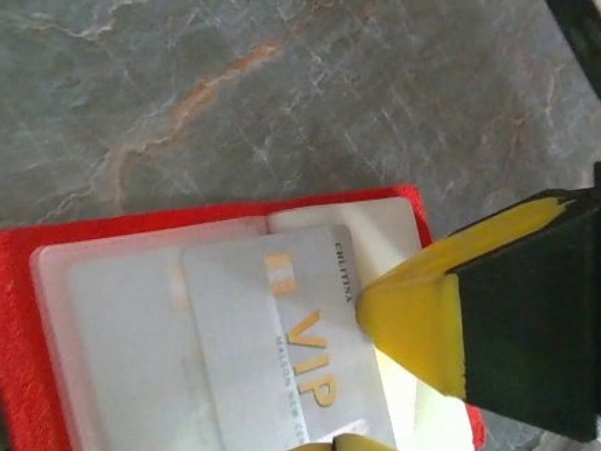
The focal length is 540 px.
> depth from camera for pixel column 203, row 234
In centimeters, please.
14.1 cm
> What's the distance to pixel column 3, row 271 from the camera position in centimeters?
11.2 cm
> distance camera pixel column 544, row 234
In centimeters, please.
12.1 cm
